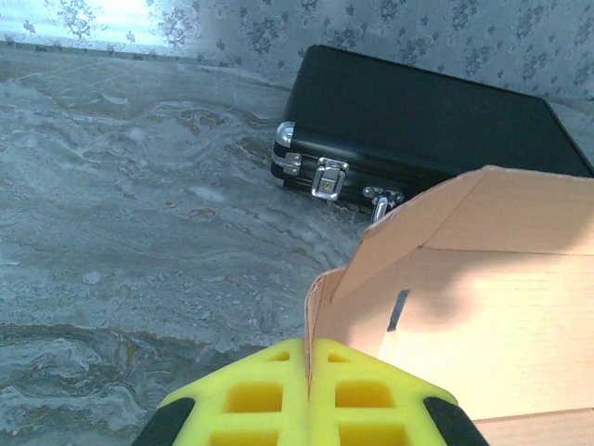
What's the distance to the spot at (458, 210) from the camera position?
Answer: 114 millimetres
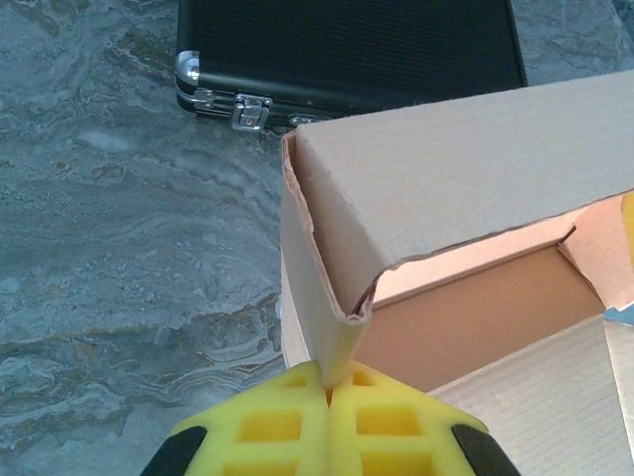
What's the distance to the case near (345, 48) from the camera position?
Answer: 292 millimetres
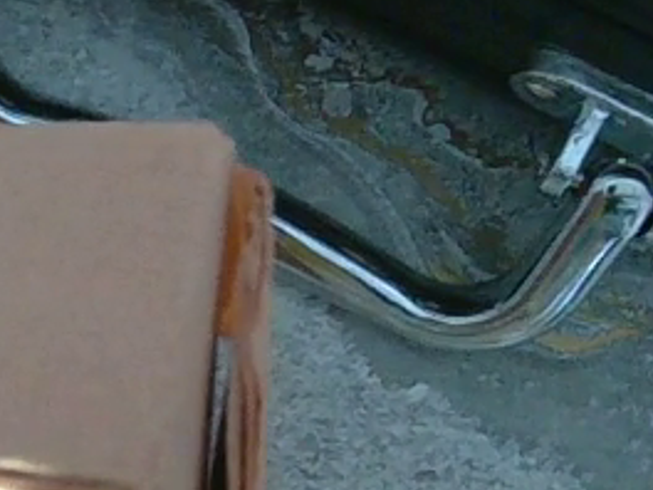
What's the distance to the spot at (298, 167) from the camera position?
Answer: 158 millimetres
